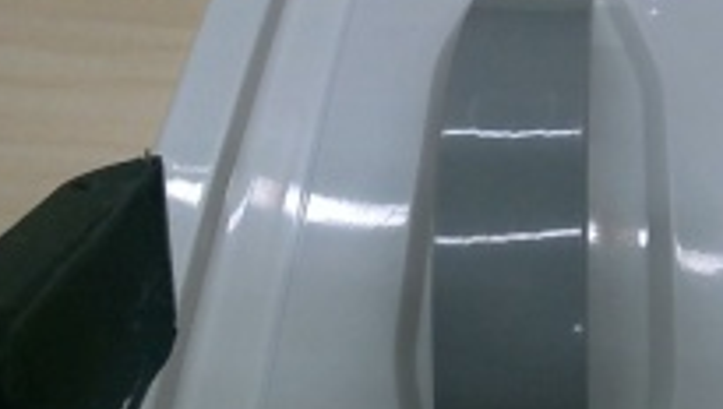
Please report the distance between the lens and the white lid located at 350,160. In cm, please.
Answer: It's 17.1 cm away.
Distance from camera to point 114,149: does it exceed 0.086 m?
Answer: Yes
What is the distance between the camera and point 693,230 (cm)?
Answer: It's about 15.5 cm away.
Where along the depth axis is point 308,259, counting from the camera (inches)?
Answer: Maybe 6.3 in.
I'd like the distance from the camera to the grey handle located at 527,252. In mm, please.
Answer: Approximately 120 mm.
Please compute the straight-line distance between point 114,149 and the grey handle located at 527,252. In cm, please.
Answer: roughly 11.2 cm
